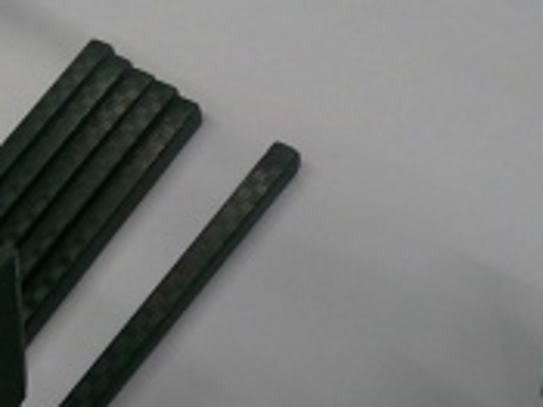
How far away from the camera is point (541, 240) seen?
0.133m

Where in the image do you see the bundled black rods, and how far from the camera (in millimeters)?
(76, 156), 137 millimeters

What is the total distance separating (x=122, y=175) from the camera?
0.443ft

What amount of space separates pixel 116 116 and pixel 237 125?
2.6cm

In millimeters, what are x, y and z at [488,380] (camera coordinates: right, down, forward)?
(38, 31, 119)

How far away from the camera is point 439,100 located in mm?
151

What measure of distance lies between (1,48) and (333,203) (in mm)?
89

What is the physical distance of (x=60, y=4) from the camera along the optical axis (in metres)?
0.167

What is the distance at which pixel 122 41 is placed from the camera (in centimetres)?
16.0

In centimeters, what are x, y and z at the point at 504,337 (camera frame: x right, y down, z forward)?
(4.1, 2.4, 12.3)

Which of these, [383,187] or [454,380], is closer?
[454,380]

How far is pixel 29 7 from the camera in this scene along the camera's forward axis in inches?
6.56

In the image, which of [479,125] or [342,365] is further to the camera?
[479,125]

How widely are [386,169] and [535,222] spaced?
1.20 inches

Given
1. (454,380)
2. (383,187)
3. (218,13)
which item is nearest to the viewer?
(454,380)

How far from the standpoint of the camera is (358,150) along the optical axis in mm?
144

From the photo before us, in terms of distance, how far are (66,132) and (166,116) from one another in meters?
0.021

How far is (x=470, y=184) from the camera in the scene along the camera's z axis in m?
0.140
